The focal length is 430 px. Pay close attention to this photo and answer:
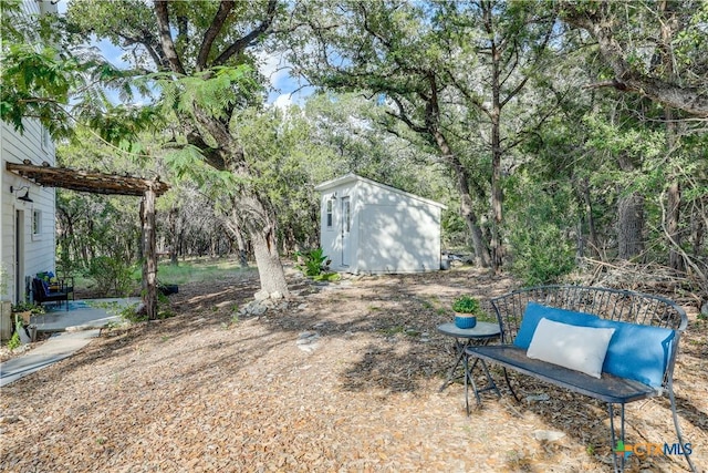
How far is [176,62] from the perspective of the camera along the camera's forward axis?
24.0 ft

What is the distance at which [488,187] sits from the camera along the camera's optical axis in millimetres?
17000

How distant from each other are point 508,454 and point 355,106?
2044cm

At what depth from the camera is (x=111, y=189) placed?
841 centimetres

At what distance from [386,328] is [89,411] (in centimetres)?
365

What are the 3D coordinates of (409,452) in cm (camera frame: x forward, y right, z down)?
(281, 37, 141)

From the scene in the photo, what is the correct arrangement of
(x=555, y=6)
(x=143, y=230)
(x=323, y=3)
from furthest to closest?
(x=323, y=3) > (x=143, y=230) > (x=555, y=6)

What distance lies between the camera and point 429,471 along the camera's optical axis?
260cm

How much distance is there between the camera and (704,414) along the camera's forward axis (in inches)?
126

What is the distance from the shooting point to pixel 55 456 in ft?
9.89

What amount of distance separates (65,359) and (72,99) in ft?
10.4

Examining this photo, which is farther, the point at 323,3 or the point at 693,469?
the point at 323,3

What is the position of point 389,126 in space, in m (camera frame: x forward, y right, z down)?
(14.84, 1.24, -3.79)

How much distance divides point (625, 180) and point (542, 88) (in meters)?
6.44

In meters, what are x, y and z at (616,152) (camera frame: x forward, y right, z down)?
(6.06, 3.71, -1.19)

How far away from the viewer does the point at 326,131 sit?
2166 centimetres

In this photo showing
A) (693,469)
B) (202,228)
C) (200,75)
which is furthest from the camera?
(202,228)

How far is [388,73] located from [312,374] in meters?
8.90

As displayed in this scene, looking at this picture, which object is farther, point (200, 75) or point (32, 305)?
point (32, 305)

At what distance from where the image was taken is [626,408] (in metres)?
3.39

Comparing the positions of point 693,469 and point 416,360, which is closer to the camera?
point 693,469

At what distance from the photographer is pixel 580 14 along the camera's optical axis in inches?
239

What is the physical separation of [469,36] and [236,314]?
8.10 m
